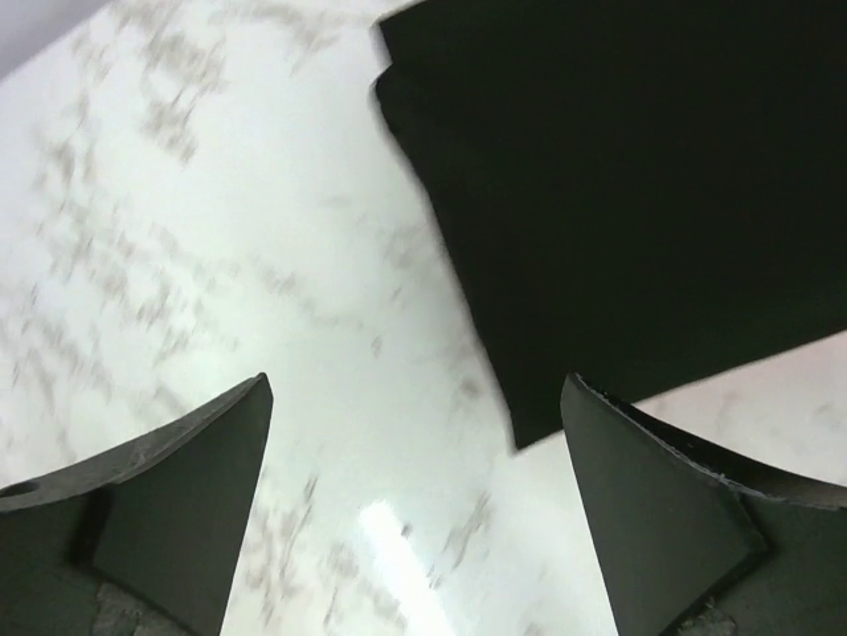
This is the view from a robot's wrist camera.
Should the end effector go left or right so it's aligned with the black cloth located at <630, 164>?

right

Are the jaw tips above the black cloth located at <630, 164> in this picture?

no

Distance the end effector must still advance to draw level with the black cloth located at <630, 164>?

13.1 centimeters

